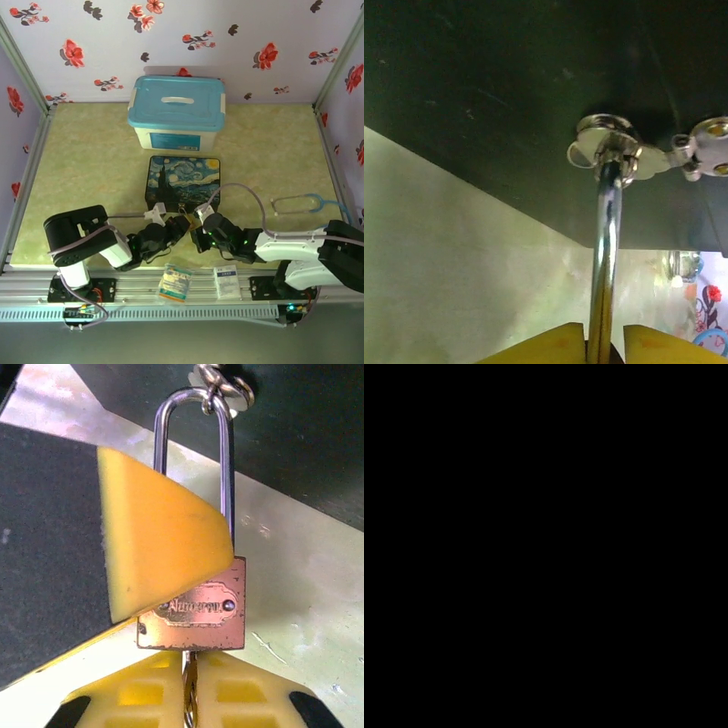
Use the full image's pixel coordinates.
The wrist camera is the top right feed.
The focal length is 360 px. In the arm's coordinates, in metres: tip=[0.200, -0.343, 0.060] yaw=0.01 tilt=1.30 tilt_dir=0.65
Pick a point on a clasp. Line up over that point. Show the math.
Clasp: pixel (624, 159)
Going straight down, the gripper lands at: (464, 308)
Offset right in the picture ≈ -0.023 m (as if seen from straight overhead; perspective puts the point's pixel right of the landing spot)
Offset up in the picture ≈ 0.037 m
Picture right, in the arm's axes = (cos(yaw), sin(yaw)) = (cos(0.01), sin(0.01)) = (1.000, 0.010)
Picture up, in the arm's axes = (-sin(yaw), cos(yaw)) = (-0.010, 1.000)
Move = offset right * picture right + offset up * picture up = -0.023 * (1.000, 0.010) + 0.037 * (-0.010, 1.000) = (-0.023, 0.037) m
New position = tip + move = (0.200, -0.343) + (-0.023, 0.037) = (0.177, -0.306) m
Length of the move = sqrt((-0.023)^2 + 0.037^2) = 0.044 m
Lined up before the move (within 0.02 m)? 0.044 >= 0.02, so no
